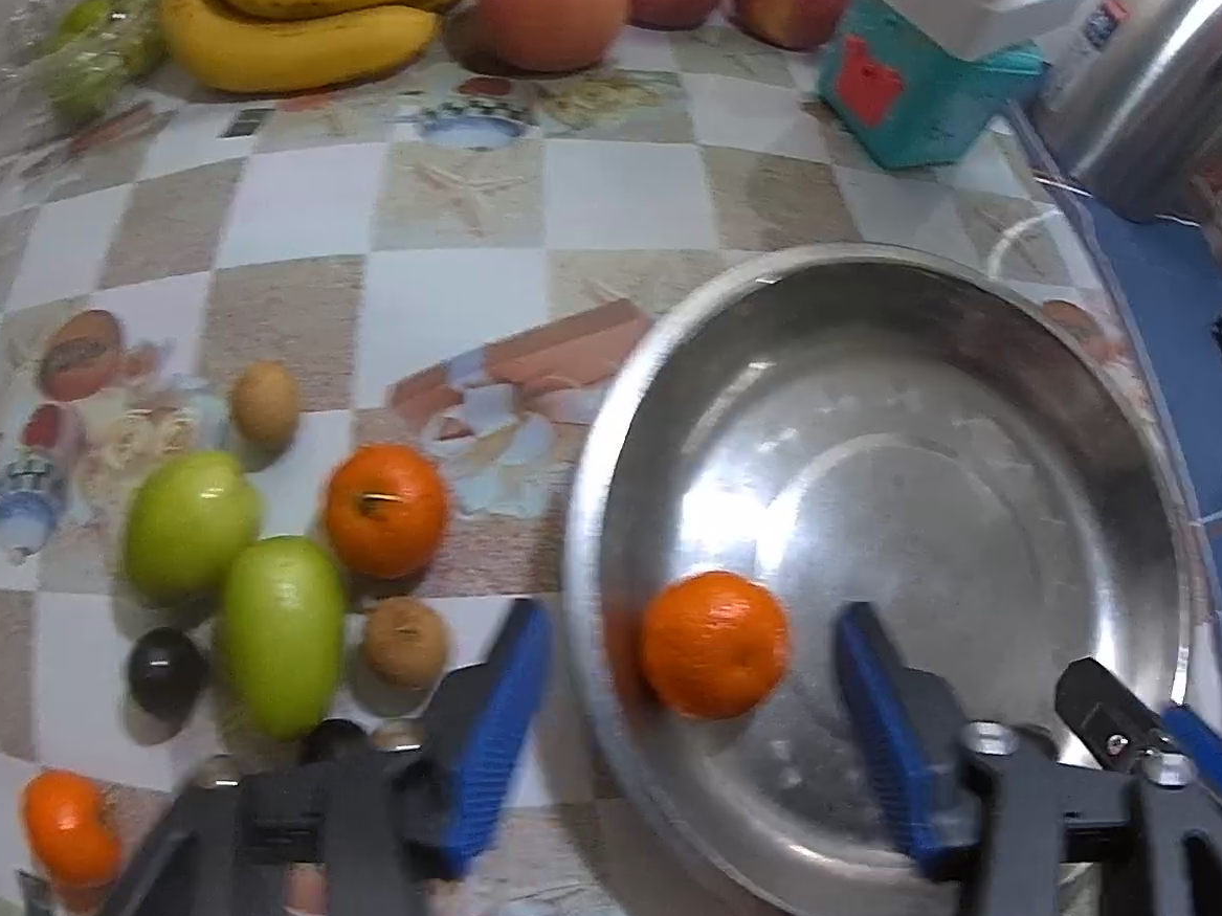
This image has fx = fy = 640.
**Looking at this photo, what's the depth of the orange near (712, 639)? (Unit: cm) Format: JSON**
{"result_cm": 15}

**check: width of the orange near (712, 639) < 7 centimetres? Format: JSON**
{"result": true}

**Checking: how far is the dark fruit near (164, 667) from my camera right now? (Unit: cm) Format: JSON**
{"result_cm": 12}

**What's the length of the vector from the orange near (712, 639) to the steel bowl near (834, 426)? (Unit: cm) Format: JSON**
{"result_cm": 10}

